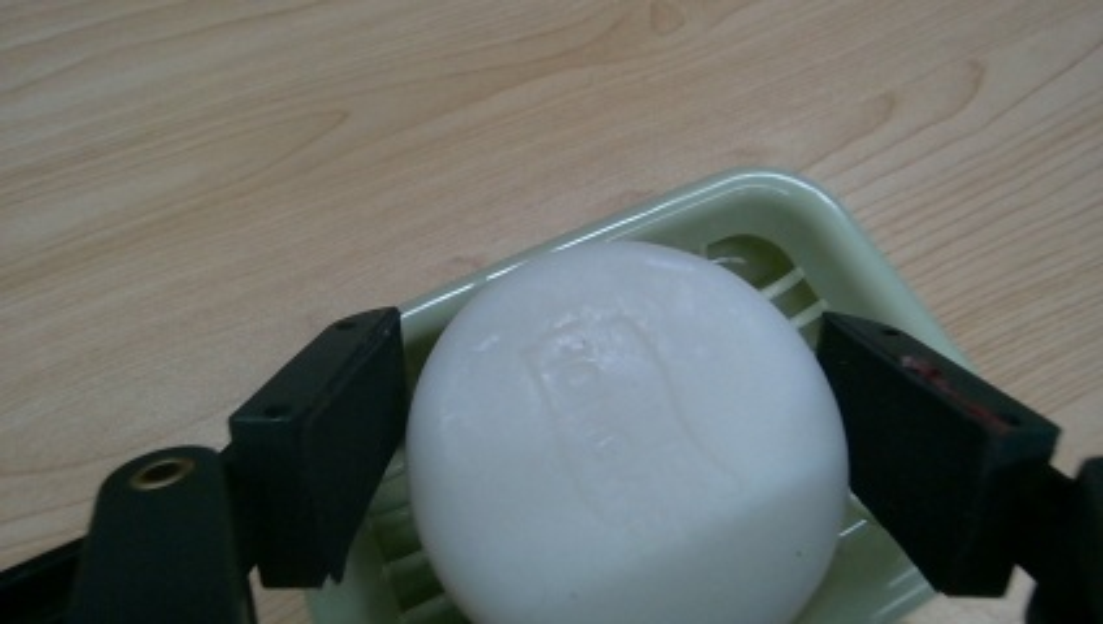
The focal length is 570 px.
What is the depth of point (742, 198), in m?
0.12
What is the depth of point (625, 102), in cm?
16.8
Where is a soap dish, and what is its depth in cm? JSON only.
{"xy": [753, 217], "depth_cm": 12.2}
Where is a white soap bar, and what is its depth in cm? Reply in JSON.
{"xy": [625, 445], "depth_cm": 6.7}
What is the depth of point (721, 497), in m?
0.07
